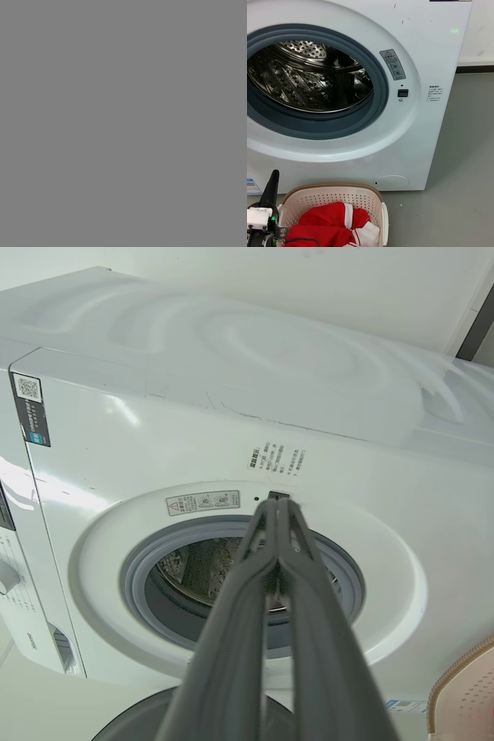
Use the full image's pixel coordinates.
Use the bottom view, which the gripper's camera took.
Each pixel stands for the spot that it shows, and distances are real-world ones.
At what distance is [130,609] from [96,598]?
5.0cm

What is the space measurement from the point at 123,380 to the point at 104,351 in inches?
2.69

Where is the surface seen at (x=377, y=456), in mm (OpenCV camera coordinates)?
(122, -35, 304)

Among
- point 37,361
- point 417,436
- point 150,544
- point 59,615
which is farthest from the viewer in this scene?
point 59,615

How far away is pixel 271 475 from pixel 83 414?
171 millimetres

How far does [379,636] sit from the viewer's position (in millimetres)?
516

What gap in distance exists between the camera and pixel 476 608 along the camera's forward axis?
1.447ft

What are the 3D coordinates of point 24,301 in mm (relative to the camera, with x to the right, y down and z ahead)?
(-273, -236, 416)

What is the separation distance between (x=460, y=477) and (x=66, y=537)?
1.384ft

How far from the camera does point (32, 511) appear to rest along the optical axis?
36.7cm

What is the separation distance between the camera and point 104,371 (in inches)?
11.97

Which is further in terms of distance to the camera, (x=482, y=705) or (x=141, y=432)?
(x=482, y=705)

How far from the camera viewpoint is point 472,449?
1.117 ft

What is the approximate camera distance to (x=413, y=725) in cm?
74.0

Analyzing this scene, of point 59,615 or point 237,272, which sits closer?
point 59,615

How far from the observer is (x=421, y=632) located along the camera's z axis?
47.9 centimetres

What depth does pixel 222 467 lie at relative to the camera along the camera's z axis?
0.317 meters

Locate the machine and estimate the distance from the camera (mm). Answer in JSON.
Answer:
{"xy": [453, 474], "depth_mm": 313}
